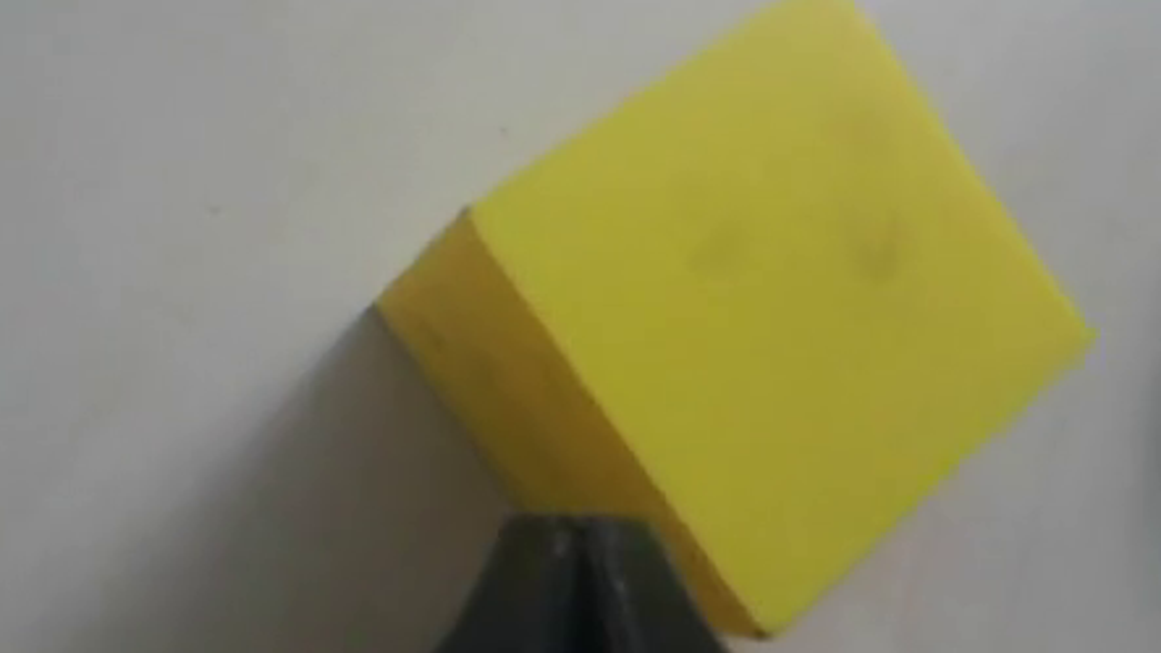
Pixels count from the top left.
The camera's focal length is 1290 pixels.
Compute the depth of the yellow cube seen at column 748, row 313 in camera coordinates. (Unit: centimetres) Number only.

15.0

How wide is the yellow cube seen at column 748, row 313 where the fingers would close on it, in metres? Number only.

0.080

